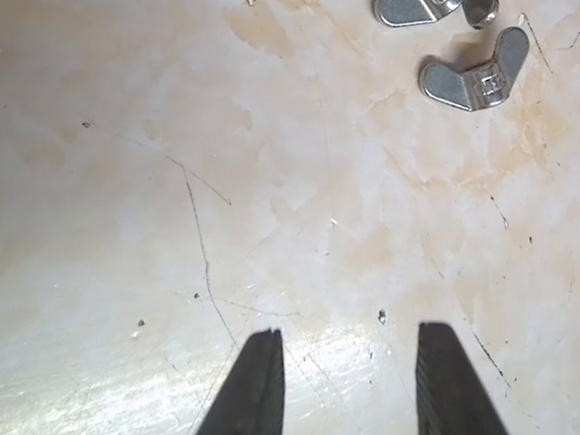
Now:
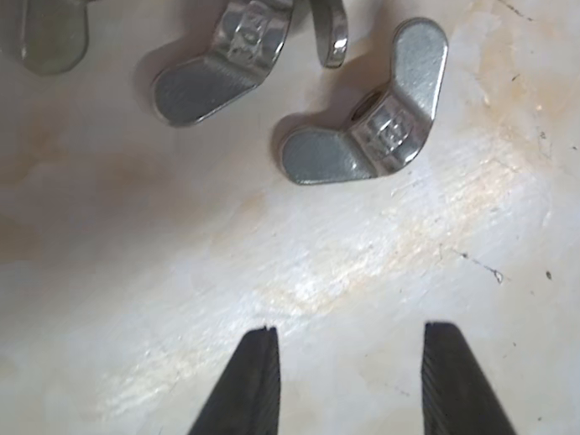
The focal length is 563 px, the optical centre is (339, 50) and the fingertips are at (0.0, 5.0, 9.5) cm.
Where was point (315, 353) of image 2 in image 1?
[402, 214]
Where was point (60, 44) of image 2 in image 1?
out of view
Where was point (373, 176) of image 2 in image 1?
[469, 109]
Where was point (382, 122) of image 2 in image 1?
[485, 76]
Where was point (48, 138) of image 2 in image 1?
out of view
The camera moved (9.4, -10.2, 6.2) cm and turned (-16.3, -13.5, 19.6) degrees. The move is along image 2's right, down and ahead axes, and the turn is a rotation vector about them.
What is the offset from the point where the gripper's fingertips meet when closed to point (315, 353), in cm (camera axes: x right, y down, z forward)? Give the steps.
In image 1: (402, 214)
Lens distortion: small
Corrected for the turn = (402, 214) rotated by (16.3, 13.5, -19.6) degrees = (563, 2)
Shift in y = 2 - 353 = -351 px
Pixels from centre = 2 - 50 = -48 px
Depth = (focal length × move down - pixels from centre × move ahead) / shift = (563 × (-10.2) - (-48) × 6.2) / (-351) = (-5742.6 - (-297.6)) / (-351) = -5445 / (-351) = 15.5 cm
Right of the camera ≈ -0.7 cm
Down from the camera ≈ 7.8 cm
From the fingertips = (right, down, depth) - fingertips = (-0.7, 7.8, 15.5) - (0.0, 5.0, 9.5) = (-0.7, 2.8, 6.0) cm
If I closed now, would that point be between the fingertips? no
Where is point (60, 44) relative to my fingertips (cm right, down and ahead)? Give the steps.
In image 1: out of view, so can't triangulate
Estimated depth ≈ 13.0 cm
Right of the camera = (x - centre x) × depth / focal length = (60 - 339) × 13.0 / 563 = -6.4 cm
Down from the camera = (y - centre y) × depth / focal length = (44 - 50) × 13.0 / 563 = -0.1 cm
From the fingertips = (right, down, depth) - fingertips = (-6.4, -0.1, 13.0) - (0.0, 5.0, 9.5) = (-6.4, -5.1, 3.5) cm
If I closed now, would that point be between the fingertips? no
